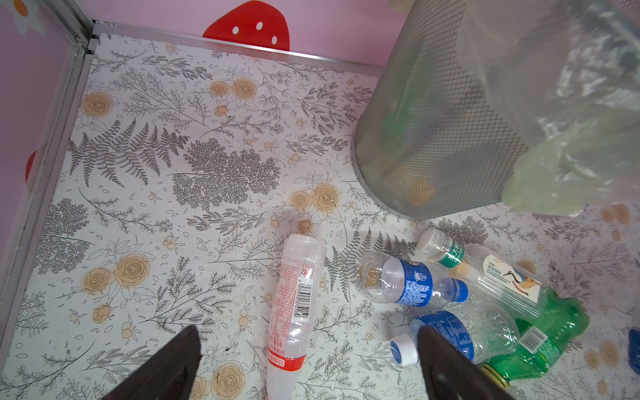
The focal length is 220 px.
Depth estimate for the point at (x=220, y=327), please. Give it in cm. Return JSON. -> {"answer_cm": 29.3}
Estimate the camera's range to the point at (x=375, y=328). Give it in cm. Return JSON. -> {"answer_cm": 32.4}
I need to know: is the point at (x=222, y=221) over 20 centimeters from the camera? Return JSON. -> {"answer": true}
